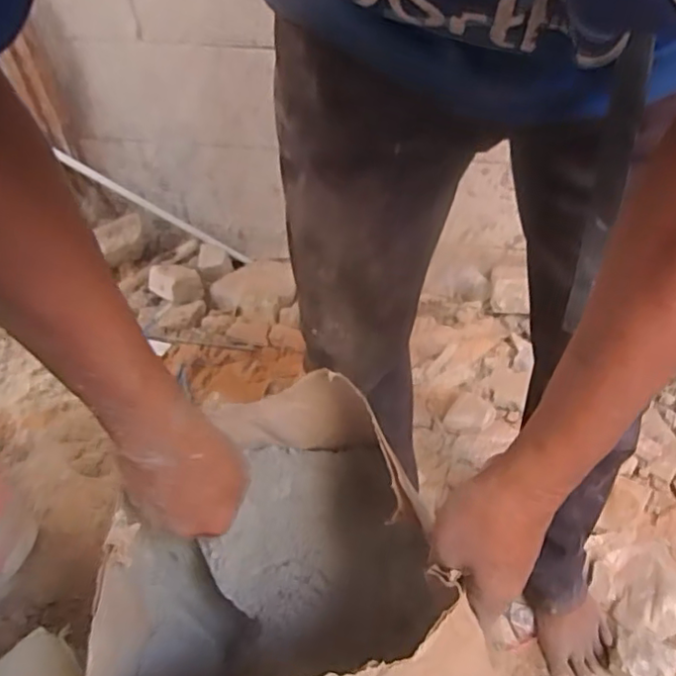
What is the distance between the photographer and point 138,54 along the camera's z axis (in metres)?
1.279

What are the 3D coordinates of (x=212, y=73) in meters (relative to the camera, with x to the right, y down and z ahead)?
(-0.236, -0.496, 1.282)

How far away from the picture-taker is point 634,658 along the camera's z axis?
0.726 meters

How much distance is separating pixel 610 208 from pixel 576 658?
62.8 centimetres

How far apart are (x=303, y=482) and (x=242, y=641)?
5.87 inches

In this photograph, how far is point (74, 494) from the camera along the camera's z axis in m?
1.031

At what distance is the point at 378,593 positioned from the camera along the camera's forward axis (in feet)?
1.632

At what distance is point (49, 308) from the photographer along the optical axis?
34.7cm

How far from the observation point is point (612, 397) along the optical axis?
0.333m

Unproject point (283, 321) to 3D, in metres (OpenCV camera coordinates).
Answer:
(-0.113, -0.028, 1.335)

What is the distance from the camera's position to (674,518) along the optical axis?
0.920 meters

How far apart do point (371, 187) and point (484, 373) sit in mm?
775

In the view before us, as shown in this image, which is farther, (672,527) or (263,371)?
(263,371)

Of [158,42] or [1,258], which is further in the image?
[158,42]

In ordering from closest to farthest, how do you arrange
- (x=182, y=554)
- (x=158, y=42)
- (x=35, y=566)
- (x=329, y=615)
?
(x=329, y=615) → (x=182, y=554) → (x=35, y=566) → (x=158, y=42)

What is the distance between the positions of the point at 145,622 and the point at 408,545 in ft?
0.736

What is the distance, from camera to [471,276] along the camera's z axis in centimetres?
140.5

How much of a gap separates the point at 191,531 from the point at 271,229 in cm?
114.7

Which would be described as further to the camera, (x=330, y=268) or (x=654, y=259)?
(x=330, y=268)

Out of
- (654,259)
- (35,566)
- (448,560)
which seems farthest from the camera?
(35,566)

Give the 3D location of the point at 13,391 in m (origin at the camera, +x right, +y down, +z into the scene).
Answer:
(-0.697, 0.124, 1.363)

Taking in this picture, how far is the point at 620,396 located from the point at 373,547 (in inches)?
10.58

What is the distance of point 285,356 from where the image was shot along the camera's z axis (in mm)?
1271
